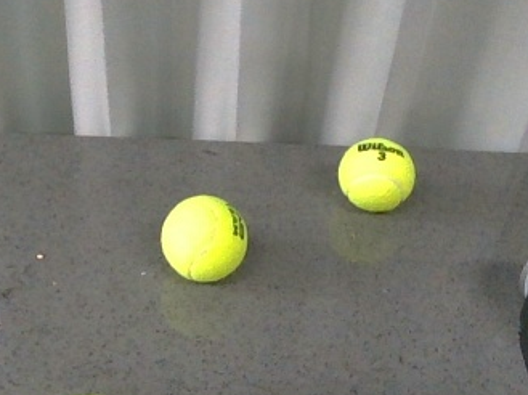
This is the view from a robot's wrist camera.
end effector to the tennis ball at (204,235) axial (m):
0.309
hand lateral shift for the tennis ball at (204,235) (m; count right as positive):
-0.001
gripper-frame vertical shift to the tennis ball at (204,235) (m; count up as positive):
-0.210
